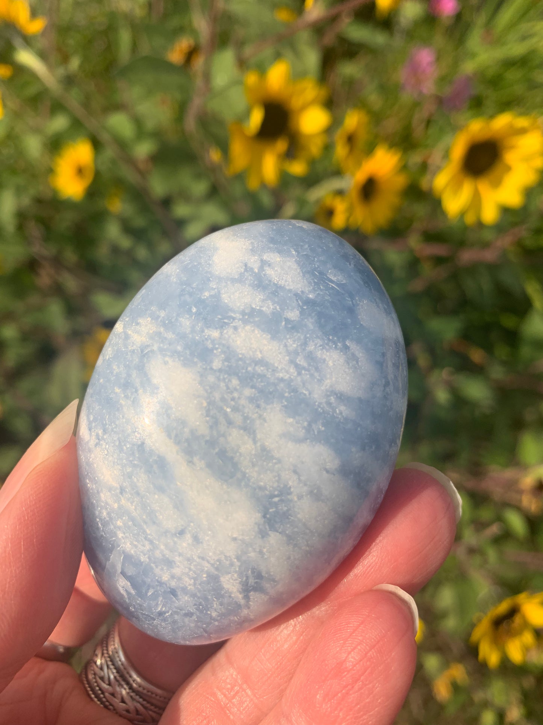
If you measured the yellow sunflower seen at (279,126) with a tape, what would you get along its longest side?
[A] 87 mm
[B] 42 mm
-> [A]
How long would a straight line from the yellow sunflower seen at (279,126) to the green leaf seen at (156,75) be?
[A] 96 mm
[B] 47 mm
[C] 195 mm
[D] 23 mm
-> [A]
